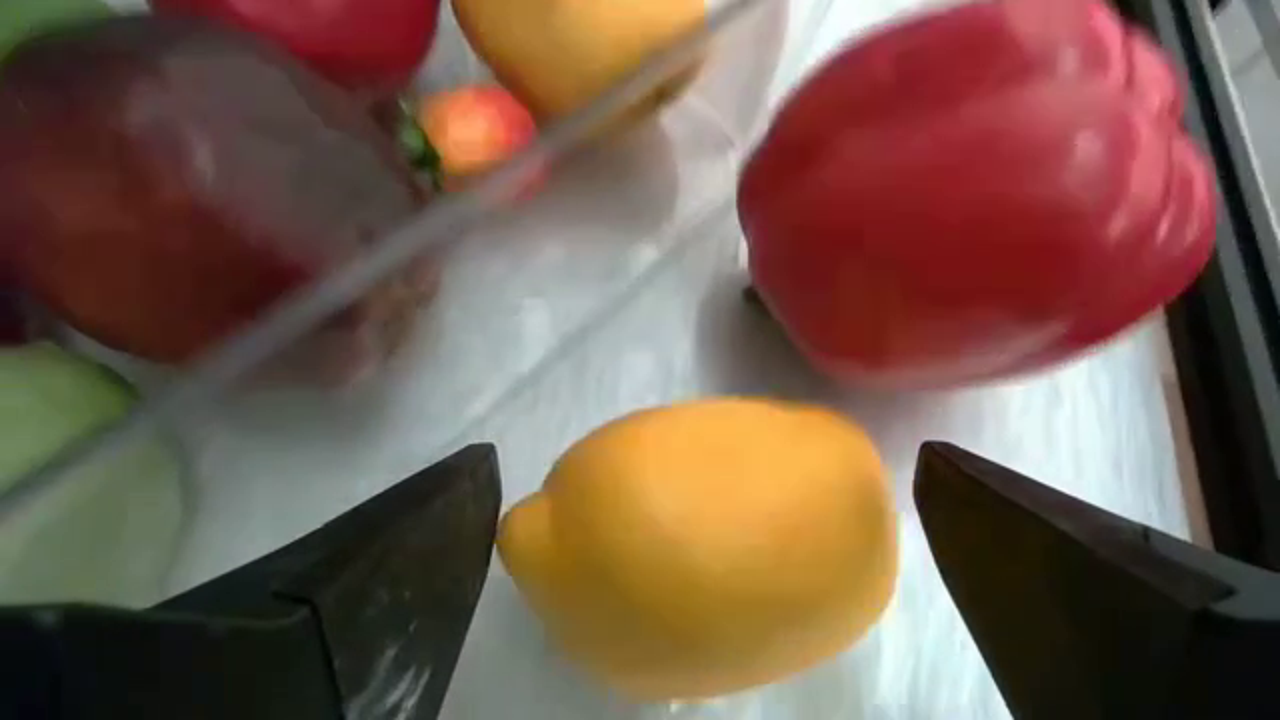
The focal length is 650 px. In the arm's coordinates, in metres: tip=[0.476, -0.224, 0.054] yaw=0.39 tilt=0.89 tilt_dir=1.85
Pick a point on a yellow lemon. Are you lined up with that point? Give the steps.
Yellow lemon: pixel (699, 541)
Where the gripper would land if it went straight down: (710, 473)
Offset right in the picture ≈ -0.005 m
Offset up in the picture ≈ -0.014 m
Picture right, in the arm's axes = (cos(yaw), sin(yaw)) = (cos(0.39), sin(0.39)) = (0.925, 0.380)
Picture up, in the arm's axes = (-sin(yaw), cos(yaw)) = (-0.380, 0.925)
Move = offset right * picture right + offset up * picture up = -0.005 * (0.925, 0.380) + (-0.014) * (-0.380, 0.925) = (0.001, -0.015) m
New position = tip + move = (0.476, -0.224) + (0.001, -0.015) = (0.477, -0.239) m
Length of the move = sqrt(0.001^2 + (-0.015)^2) = 0.015 m
Lined up (within 0.02 m)? 0.015 < 0.02, so yes
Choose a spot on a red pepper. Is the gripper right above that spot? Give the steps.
Red pepper: pixel (979, 191)
Where the gripper would land if it went straight down: (710, 473)
Offset right in the picture ≈ 0.041 m
Offset up in the picture ≈ 0.040 m
Picture right, in the arm's axes = (cos(yaw), sin(yaw)) = (cos(0.39), sin(0.39)) = (0.925, 0.380)
Picture up, in the arm's axes = (-sin(yaw), cos(yaw)) = (-0.380, 0.925)
Move = offset right * picture right + offset up * picture up = 0.041 * (0.925, 0.380) + 0.040 * (-0.380, 0.925) = (0.023, 0.053) m
New position = tip + move = (0.476, -0.224) + (0.023, 0.053) = (0.499, -0.171) m
Length of the move = sqrt(0.023^2 + 0.053^2) = 0.058 m
Lined up (within 0.02 m)? 0.058 >= 0.02, so no
